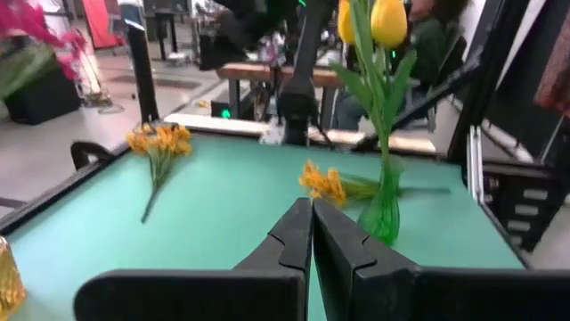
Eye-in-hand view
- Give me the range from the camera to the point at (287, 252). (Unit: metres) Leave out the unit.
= 0.06
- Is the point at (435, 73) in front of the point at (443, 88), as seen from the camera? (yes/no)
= No
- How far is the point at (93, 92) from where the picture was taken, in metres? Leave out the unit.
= 3.61
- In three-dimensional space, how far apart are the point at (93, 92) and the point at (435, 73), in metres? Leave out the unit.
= 3.84
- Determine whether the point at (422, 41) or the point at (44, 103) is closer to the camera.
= point at (422, 41)
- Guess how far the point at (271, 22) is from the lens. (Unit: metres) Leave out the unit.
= 0.44
